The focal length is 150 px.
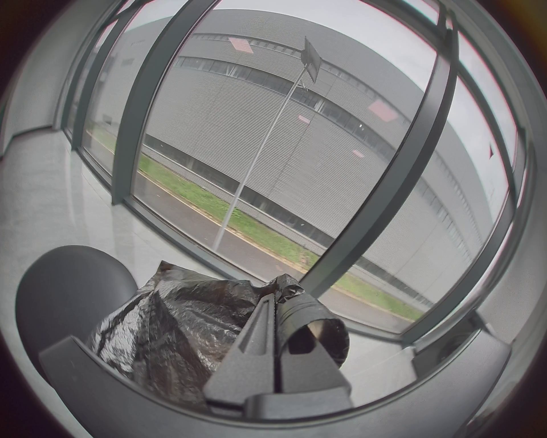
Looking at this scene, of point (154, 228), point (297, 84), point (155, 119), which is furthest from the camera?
point (154, 228)

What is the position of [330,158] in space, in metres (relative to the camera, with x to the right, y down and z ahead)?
(0.259, -0.278, 0.617)

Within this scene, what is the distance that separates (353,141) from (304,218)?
436 millimetres

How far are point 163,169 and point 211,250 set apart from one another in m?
0.59

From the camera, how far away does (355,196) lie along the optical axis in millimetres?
666

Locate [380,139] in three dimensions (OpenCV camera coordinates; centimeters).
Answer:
(48.4, -36.2, 52.8)

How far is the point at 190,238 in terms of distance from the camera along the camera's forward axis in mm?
886

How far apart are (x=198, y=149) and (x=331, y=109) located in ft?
2.22

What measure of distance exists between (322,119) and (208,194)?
0.68 m

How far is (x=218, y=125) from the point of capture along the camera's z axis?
0.63 m

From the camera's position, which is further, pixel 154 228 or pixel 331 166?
pixel 154 228

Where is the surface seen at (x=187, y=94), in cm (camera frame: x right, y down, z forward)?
(-46.9, -68.3, 58.2)

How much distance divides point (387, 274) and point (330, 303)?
0.42 meters

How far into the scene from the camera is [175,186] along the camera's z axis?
777 mm

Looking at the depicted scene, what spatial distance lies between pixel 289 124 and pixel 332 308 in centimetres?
118.7

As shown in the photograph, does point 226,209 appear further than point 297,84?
Yes

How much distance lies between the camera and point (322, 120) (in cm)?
55.8

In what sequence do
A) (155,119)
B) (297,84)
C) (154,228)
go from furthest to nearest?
(154,228), (155,119), (297,84)

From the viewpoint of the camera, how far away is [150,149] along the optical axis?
2.339 feet

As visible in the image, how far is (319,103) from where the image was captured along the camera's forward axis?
1.749 feet

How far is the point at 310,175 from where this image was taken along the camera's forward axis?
0.67 m

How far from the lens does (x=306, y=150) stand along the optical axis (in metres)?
0.62

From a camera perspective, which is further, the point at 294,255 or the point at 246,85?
the point at 294,255
